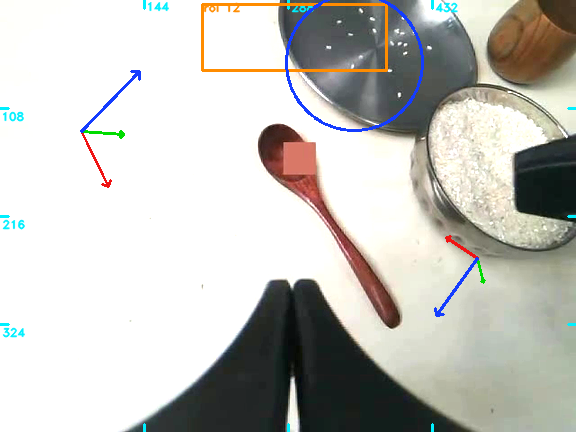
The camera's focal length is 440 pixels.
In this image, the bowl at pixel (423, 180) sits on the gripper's right.
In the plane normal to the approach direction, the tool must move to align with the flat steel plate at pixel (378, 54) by nine centimetres to the right and five centimetres up.
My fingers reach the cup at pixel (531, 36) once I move twenty-two centimetres to the right, six centimetres up and thirty-three centimetres forward.
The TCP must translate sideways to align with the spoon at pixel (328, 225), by three centimetres to the right.
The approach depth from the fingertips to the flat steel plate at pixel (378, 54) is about thirty-five centimetres.
